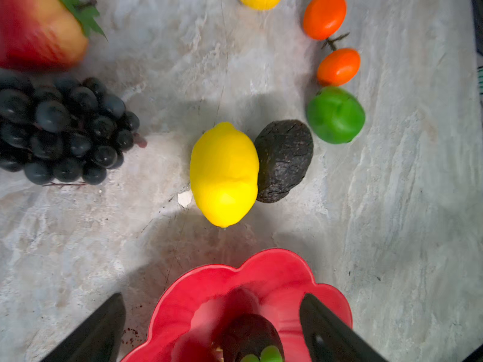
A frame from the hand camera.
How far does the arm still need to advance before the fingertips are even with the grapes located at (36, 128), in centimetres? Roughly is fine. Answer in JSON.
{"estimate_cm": 7}
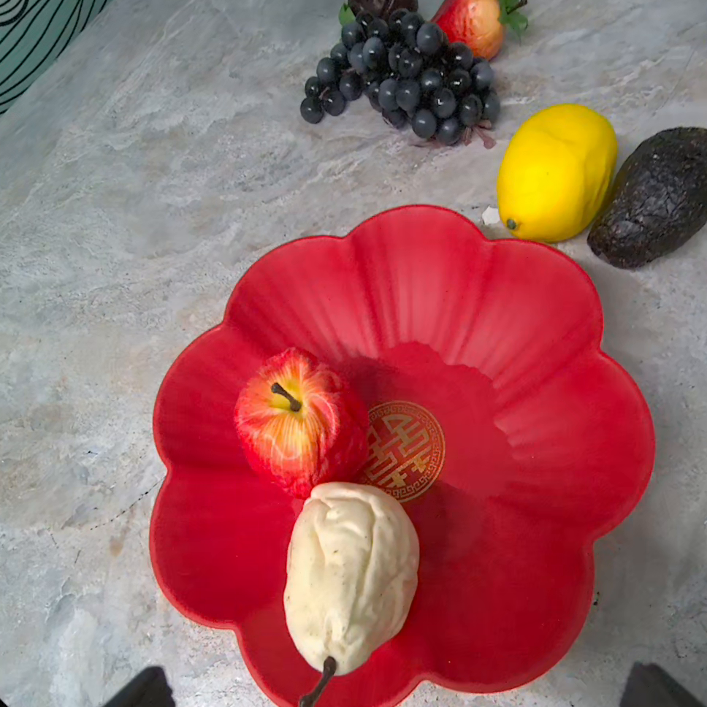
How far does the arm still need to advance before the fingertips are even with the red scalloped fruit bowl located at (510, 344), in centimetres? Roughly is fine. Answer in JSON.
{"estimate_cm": 21}
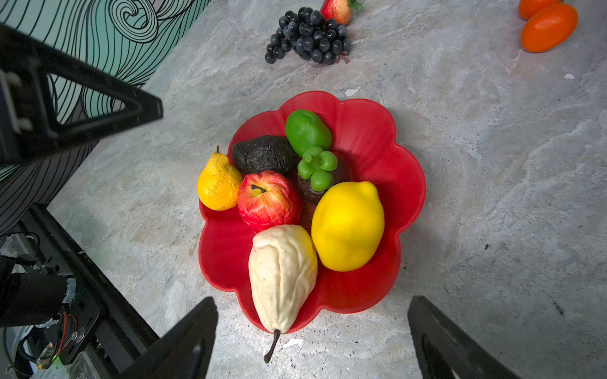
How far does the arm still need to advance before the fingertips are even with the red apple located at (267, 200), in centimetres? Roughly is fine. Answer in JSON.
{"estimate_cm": 12}
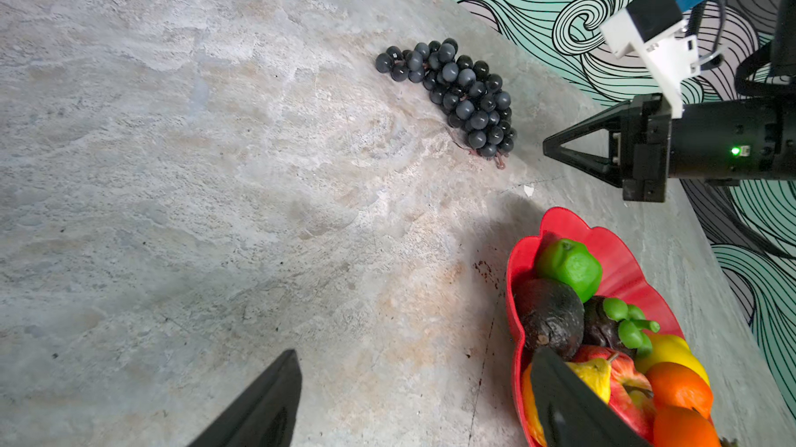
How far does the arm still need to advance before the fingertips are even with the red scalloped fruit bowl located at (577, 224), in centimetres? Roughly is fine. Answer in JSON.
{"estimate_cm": 19}
